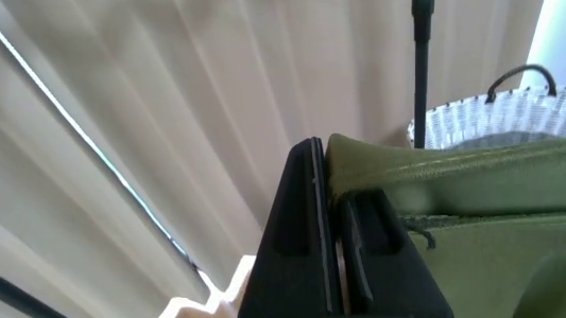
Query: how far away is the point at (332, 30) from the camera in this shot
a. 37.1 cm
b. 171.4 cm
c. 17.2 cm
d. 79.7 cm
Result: d
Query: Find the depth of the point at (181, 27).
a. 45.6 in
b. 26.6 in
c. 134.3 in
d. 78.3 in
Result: b
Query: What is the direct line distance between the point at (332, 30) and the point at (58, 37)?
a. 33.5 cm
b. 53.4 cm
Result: b
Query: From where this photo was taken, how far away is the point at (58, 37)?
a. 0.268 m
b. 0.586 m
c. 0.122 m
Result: b
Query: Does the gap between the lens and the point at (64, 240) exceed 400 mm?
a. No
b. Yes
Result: b
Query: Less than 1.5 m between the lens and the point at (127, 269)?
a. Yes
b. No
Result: a
